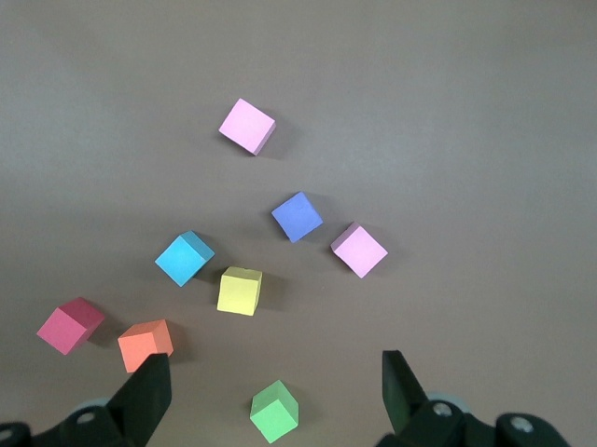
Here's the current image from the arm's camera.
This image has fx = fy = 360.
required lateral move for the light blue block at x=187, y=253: Left.
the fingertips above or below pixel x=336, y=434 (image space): Above.
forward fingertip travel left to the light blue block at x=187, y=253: 40.1 centimetres.
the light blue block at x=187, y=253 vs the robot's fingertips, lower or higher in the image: Higher.
